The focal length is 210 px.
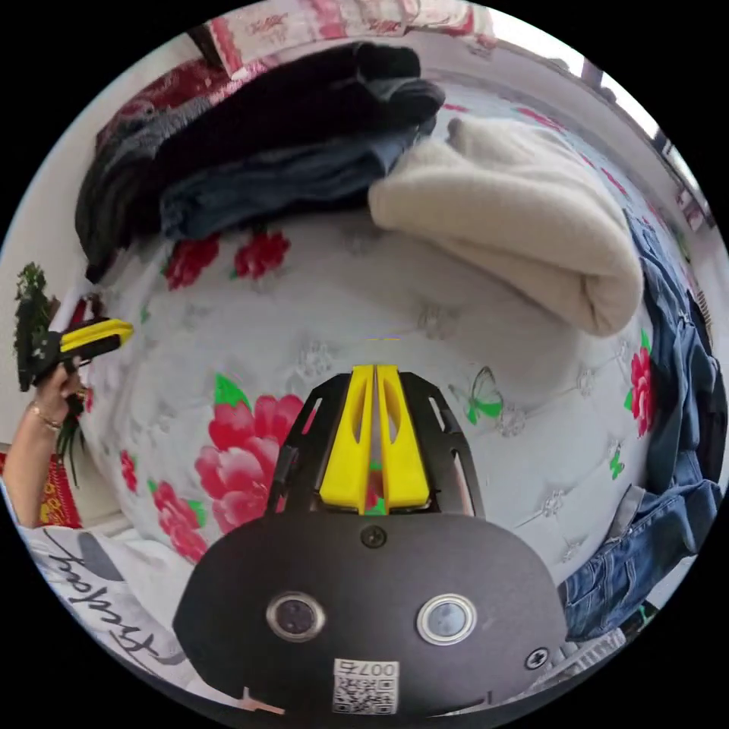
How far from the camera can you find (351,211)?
0.616 ft
